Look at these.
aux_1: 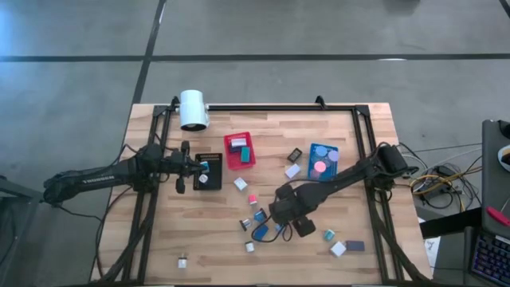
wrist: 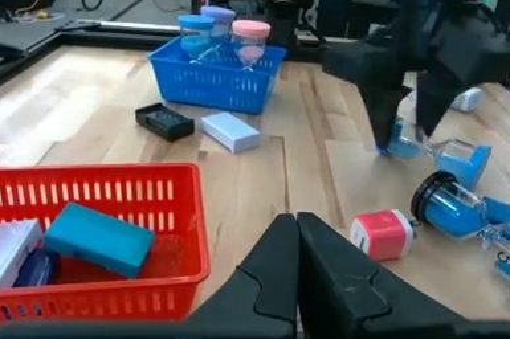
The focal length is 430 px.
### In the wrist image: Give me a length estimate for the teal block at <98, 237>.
6.3 cm

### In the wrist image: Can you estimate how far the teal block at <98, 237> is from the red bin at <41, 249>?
3.5 cm

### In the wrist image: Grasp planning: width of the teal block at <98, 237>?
3.4 cm

